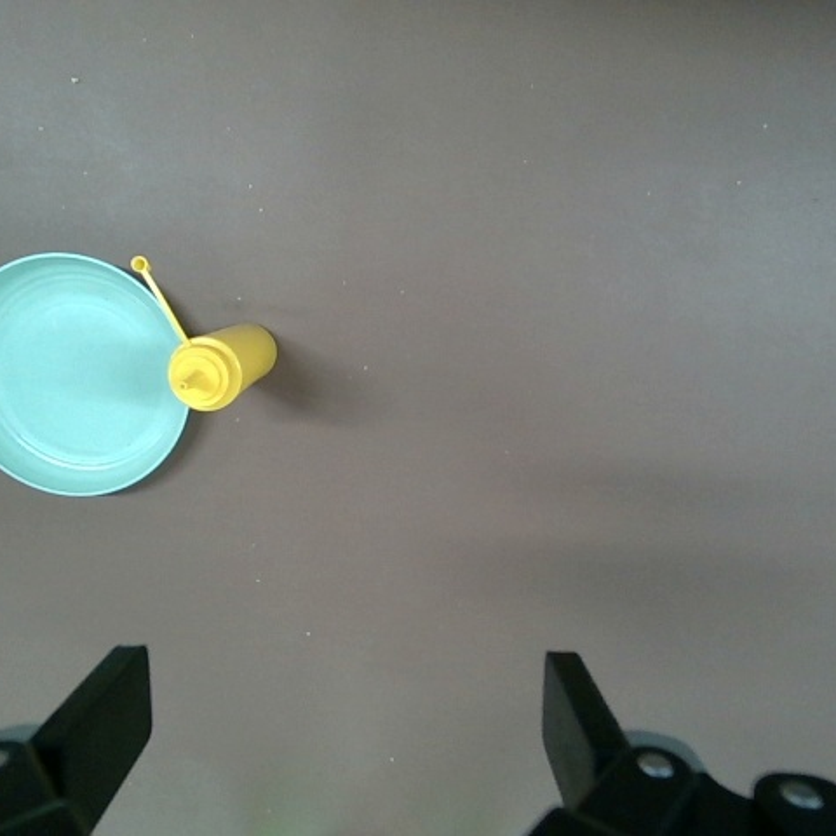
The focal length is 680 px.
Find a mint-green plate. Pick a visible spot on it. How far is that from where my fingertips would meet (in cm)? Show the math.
Where the fingertips would meet: at (353, 666), depth ~ 16.4 cm
Mint-green plate: at (63, 343), depth ~ 55.6 cm
Ahead = object depth - fingertip depth = 55.6 - 16.4 = 39.2 cm
Right of the fingertips ~ -26.7 cm
Down from the fingertips ~ -12.4 cm
Total distance = sqrt(ahead**2 + right**2 + down**2) = sqrt(39.2**2 + (-26.7)**2 + (-12.4)**2) = 49.0 cm
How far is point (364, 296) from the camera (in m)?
0.554
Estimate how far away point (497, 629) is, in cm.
61.3
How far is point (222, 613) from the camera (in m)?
0.612
